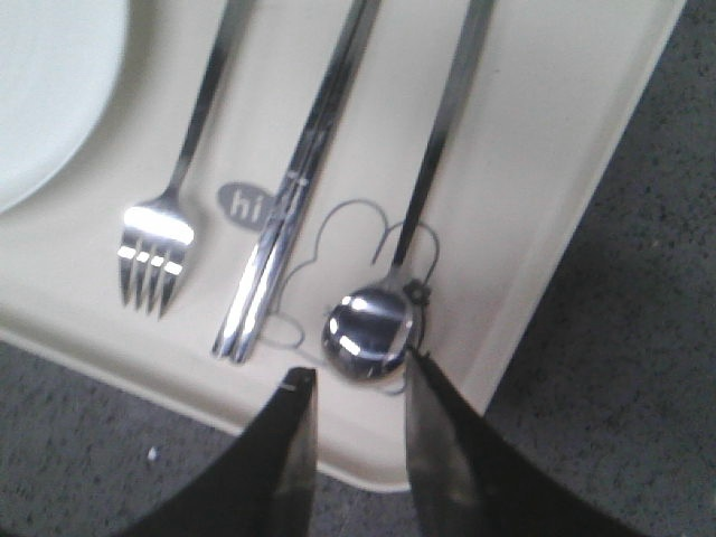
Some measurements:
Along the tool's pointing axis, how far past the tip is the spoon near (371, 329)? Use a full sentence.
In the pointing direction, the distance still to close between the jaws and the spoon near (371, 329) is 96 mm.
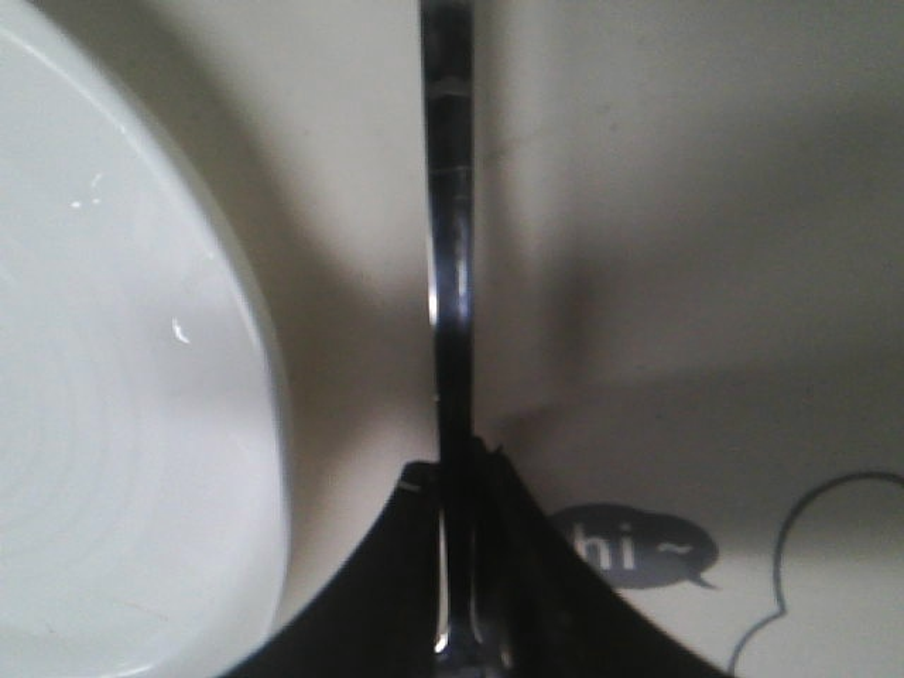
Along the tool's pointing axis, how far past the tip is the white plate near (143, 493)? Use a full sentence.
In the pointing direction, the distance still to close between the jaws and the white plate near (143, 493) is 25 mm.
